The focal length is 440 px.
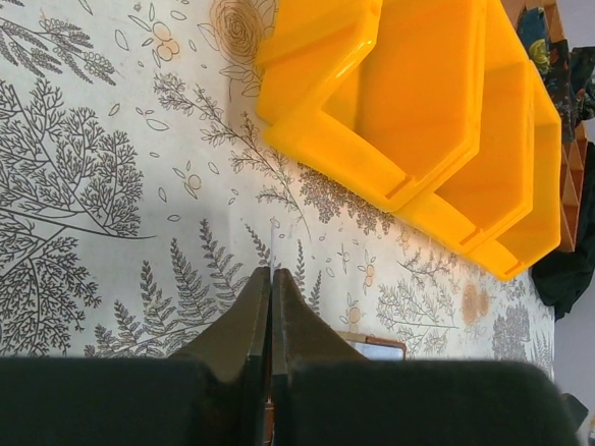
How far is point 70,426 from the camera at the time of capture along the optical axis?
0.097 ft

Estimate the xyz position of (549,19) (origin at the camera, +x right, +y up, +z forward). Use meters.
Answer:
(0.358, 0.289, 0.630)

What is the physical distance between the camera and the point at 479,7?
297 millimetres

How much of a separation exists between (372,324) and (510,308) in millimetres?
332

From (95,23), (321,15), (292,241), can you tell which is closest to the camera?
(95,23)

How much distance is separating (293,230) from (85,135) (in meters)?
0.131

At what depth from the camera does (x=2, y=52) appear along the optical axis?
0.152 m

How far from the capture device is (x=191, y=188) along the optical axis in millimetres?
211

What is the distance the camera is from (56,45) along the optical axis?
16.6 cm

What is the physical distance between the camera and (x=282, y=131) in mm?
212

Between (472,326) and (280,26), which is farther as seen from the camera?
(472,326)

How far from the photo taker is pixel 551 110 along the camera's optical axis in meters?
0.450

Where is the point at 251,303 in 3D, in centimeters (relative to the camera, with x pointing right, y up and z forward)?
(-1.1, -2.0, 10.6)

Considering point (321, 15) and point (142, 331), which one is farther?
point (321, 15)

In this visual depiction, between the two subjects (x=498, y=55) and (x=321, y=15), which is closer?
(x=321, y=15)

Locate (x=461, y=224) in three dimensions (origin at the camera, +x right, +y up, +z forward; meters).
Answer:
(0.128, -0.001, 0.348)

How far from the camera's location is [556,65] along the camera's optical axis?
1.818ft

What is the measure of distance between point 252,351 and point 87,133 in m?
0.136

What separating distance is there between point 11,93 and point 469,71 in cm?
25.2

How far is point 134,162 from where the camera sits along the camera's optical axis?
0.621 feet

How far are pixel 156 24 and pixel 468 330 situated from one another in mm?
410

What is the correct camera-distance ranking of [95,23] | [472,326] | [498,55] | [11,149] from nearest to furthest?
[11,149]
[95,23]
[498,55]
[472,326]
